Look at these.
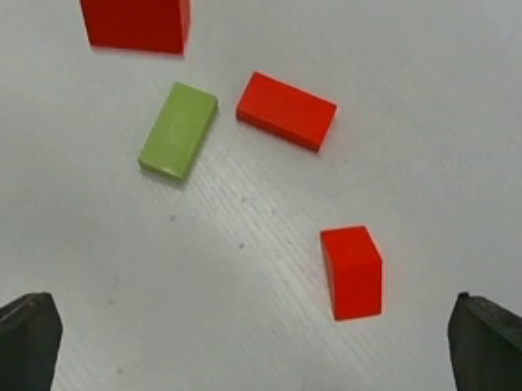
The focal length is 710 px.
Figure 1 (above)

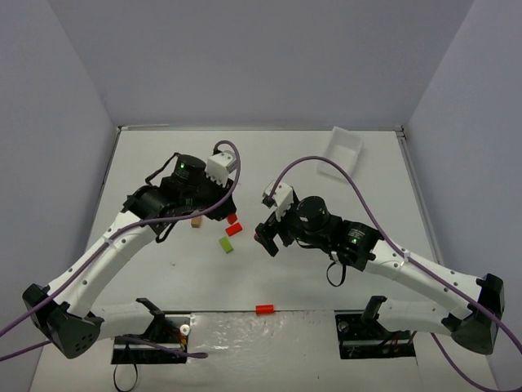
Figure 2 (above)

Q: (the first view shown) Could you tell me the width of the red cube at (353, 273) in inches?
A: 1.1
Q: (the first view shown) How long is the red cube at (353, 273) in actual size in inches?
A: 1.9
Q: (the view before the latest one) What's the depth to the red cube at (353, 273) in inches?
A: 13.9
